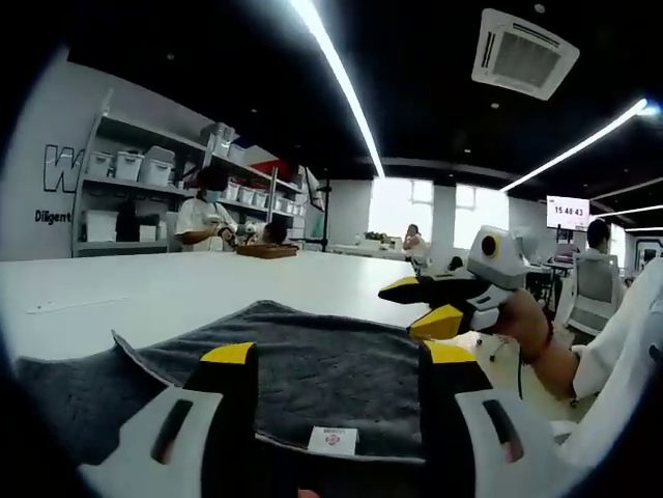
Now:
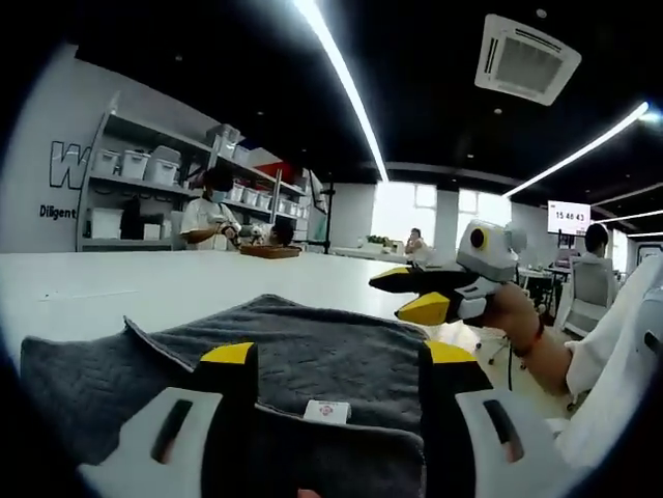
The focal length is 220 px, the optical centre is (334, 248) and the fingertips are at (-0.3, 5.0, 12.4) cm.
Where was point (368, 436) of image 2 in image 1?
[380, 466]
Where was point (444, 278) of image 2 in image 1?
[455, 287]
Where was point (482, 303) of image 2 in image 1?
[495, 313]
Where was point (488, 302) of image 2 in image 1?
[501, 312]
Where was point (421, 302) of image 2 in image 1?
[434, 317]
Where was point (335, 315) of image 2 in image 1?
[335, 322]
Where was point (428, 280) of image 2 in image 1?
[438, 290]
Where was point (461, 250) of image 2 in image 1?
[471, 257]
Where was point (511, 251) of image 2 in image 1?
[522, 257]
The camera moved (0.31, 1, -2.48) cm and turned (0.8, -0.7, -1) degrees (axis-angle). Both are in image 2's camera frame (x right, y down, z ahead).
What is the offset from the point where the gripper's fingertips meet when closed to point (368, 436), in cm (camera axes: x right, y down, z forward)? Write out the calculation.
Same point in image 1: (380, 466)
Lens distortion: too large to triangulate
Estimated depth ≈ 10.0 cm
Right of the camera ≈ 2.1 cm
Down from the camera ≈ 11.9 cm
Offset = (right, down, depth) - fingertips = (2.1, 11.9, 10.0) - (-0.3, 5.0, 12.4) = (2.4, 6.9, -2.4) cm
Would the fingertips close on that exact spot? no
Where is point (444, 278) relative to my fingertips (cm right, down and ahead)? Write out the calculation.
Same point in image 1: (455, 287)
Lens distortion: too large to triangulate
Estimated depth ≈ 23.8 cm
Right of the camera ≈ 13.2 cm
Down from the camera ≈ 3.6 cm
Offset = (right, down, depth) - fingertips = (13.2, 3.6, 23.8) - (-0.3, 5.0, 12.4) = (13.5, -1.4, 11.4) cm
Would the fingertips close on that exact spot? no
